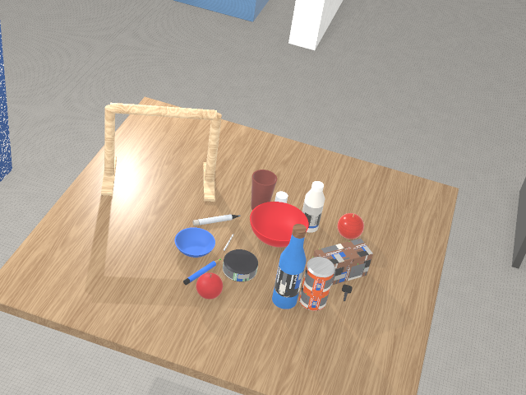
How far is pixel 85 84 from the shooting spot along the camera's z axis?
410.0 cm

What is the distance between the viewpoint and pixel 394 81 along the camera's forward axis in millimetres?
4526

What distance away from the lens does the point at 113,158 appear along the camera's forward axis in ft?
7.13

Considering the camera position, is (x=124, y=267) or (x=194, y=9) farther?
(x=194, y=9)

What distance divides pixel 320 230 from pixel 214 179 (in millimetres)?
327

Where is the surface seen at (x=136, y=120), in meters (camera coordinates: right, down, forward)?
(-0.378, -0.229, 2.439)

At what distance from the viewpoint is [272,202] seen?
2146 millimetres

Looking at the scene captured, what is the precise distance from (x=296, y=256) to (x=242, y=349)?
240mm

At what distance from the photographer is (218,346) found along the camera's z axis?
1.82 metres

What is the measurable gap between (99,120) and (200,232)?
1966 millimetres

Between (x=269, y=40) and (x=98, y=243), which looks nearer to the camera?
(x=98, y=243)

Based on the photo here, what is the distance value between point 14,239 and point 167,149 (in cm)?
114.3

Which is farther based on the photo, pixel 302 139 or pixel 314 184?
pixel 302 139

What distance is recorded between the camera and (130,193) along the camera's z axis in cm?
218.1

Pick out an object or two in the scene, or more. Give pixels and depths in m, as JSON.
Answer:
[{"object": "marker", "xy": [200, 271], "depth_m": 1.975}, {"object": "bottle", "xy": [314, 206], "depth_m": 2.098}]

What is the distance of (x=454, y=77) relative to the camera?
15.230ft

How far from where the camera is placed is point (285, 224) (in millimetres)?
2153

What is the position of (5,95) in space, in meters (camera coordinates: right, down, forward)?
(-1.029, -0.409, 3.272)
